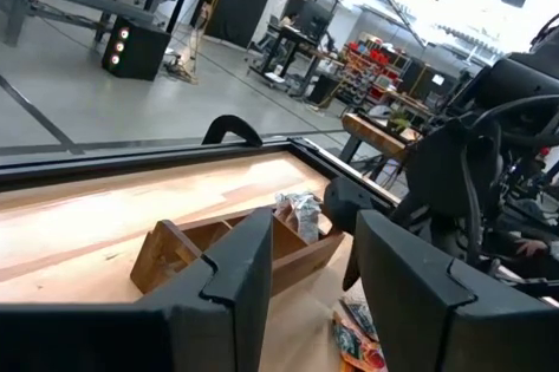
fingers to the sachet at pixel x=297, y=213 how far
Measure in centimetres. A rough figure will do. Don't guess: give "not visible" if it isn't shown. 33 centimetres
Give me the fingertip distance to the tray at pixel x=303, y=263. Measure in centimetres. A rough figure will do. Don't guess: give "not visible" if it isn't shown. 34 centimetres
